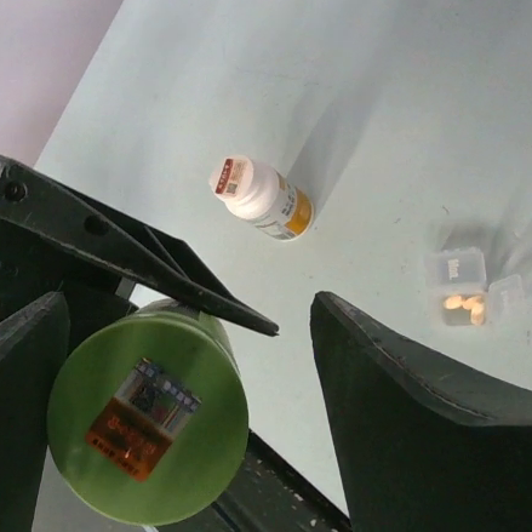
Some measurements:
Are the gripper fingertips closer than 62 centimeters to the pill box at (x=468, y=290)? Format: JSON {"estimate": true}
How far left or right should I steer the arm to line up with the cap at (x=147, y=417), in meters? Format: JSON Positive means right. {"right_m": -0.010}
